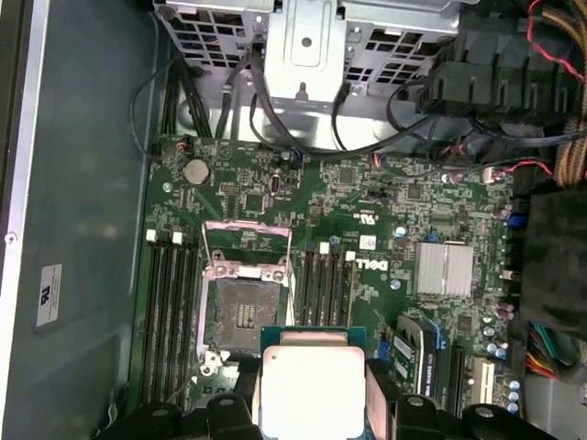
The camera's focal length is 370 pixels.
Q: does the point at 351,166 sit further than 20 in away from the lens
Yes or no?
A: no
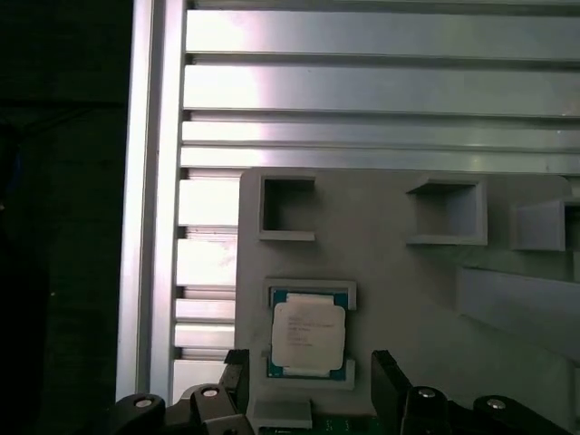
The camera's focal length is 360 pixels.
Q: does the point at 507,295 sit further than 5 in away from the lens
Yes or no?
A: yes
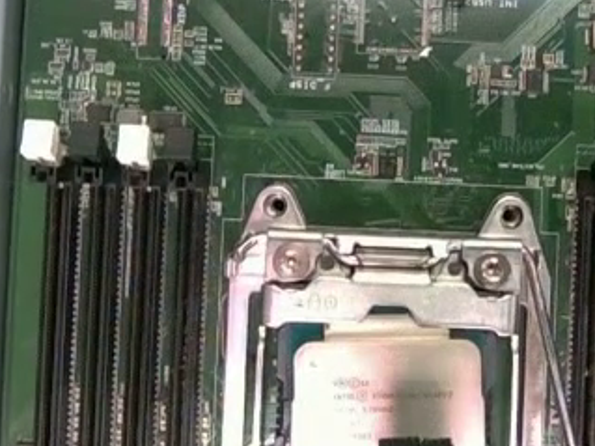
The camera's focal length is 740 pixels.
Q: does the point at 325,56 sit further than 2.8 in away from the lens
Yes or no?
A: yes
